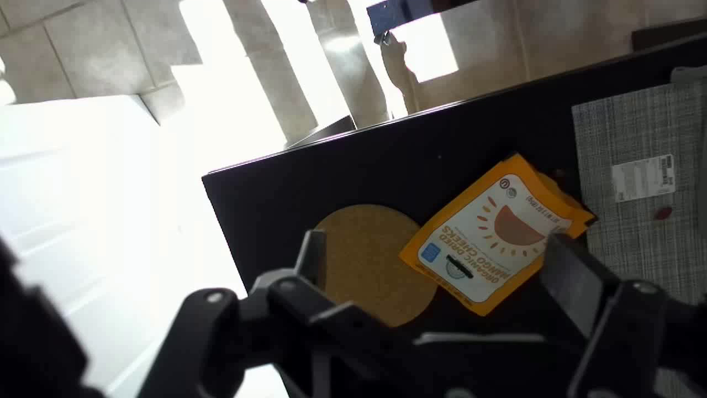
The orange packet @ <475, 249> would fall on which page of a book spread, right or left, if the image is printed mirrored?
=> left
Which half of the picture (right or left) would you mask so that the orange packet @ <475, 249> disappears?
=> right
